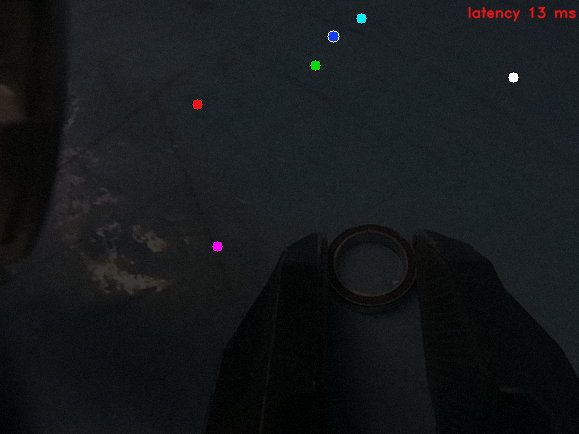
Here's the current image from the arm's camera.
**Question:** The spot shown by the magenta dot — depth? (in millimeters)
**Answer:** about 113 mm

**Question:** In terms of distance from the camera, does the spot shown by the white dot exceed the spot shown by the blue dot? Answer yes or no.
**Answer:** no

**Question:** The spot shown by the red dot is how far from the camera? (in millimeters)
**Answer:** about 147 mm

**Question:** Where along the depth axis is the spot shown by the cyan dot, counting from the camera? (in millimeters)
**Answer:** about 169 mm

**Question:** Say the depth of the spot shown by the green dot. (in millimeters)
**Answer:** about 154 mm

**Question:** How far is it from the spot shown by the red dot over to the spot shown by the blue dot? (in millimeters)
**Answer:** about 55 mm

